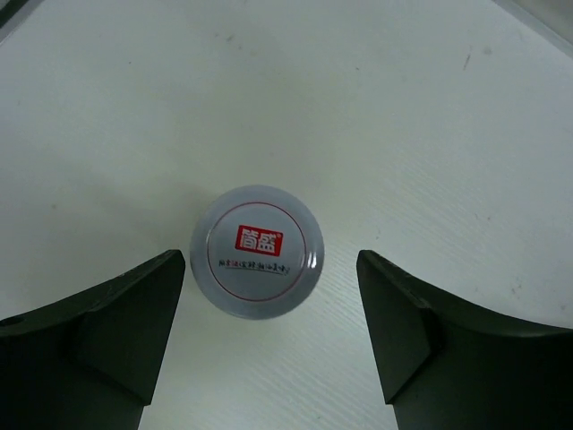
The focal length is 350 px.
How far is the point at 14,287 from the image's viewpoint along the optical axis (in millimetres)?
228

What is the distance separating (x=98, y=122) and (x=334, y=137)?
0.568ft

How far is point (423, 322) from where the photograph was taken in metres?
0.078

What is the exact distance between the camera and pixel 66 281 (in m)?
0.232

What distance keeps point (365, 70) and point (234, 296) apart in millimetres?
218

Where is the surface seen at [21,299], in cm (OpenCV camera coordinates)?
(-17.0, 5.2, 22.8)

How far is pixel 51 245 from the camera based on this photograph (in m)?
0.234

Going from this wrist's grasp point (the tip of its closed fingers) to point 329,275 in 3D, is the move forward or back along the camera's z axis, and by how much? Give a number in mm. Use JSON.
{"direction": "forward", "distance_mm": 106}

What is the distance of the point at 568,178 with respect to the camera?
290 mm

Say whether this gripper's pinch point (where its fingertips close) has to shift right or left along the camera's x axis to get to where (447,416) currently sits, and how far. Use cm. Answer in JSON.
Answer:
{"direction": "right", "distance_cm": 4.0}

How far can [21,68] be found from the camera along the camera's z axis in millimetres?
247

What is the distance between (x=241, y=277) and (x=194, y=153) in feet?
0.431

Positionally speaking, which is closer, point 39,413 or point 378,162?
point 39,413

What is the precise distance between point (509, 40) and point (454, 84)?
0.231 feet

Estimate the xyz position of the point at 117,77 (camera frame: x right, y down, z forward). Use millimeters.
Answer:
(-119, -105, 254)

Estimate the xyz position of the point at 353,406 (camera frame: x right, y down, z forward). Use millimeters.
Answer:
(52, 132, 246)

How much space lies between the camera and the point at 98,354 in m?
0.083

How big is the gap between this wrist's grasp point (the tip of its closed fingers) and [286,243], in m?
0.014

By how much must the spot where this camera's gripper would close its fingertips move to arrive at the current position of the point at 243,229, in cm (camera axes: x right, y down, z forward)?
(-1.1, -1.2, 0.8)

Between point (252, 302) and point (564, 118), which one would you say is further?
point (564, 118)

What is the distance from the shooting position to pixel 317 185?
0.860ft

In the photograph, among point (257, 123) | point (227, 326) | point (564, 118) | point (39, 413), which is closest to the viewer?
point (39, 413)

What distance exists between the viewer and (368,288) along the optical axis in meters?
0.131

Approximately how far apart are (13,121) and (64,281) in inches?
4.65

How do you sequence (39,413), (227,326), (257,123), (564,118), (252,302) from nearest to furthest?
(39,413)
(252,302)
(227,326)
(257,123)
(564,118)

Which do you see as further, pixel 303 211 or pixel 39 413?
pixel 303 211
